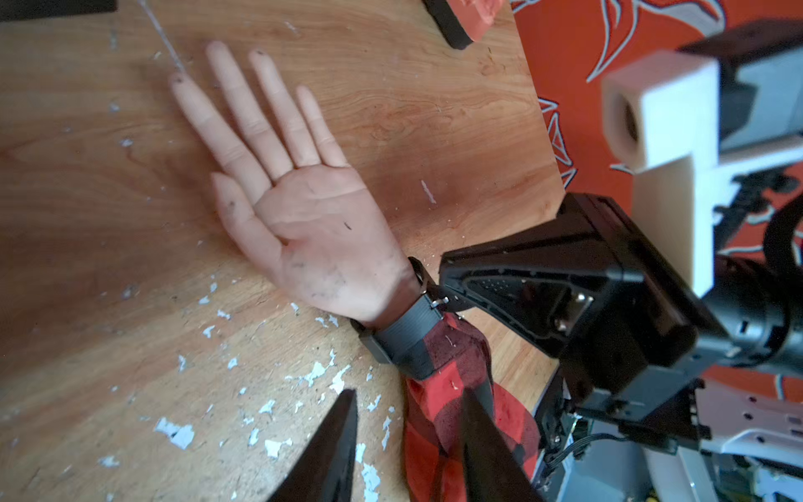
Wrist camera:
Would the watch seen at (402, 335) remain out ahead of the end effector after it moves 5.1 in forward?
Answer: Nope.
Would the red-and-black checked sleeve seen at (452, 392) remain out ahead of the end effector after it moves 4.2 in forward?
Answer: Nope.
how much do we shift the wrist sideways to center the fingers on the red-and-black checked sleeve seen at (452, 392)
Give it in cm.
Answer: For the red-and-black checked sleeve seen at (452, 392): 3 cm right.
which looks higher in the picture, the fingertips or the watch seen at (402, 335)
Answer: In the picture, the watch seen at (402, 335) appears higher than the fingertips.
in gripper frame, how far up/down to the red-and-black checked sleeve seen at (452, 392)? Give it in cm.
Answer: The gripper's vertical error to the red-and-black checked sleeve seen at (452, 392), expressed in its own frame, is 8 cm down.
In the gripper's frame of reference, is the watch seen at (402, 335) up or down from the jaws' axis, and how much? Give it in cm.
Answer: The TCP, moving up or down in the tool frame to center on the watch seen at (402, 335), needs to go 5 cm down.
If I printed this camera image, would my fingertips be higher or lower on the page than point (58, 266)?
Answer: The fingertips are lower in the camera image.
